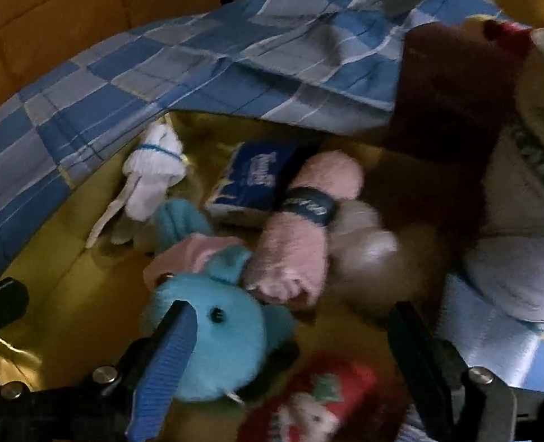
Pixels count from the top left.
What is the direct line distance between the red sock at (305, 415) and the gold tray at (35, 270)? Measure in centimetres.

23.4 cm

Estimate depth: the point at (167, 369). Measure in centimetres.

9.0 cm

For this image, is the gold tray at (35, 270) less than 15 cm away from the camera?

no

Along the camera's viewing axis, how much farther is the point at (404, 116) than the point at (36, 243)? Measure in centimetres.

4.4 cm

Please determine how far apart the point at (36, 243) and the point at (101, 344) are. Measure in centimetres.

9.6 cm

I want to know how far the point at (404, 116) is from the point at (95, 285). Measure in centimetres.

29.7 cm

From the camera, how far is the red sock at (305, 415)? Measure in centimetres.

13.8 cm

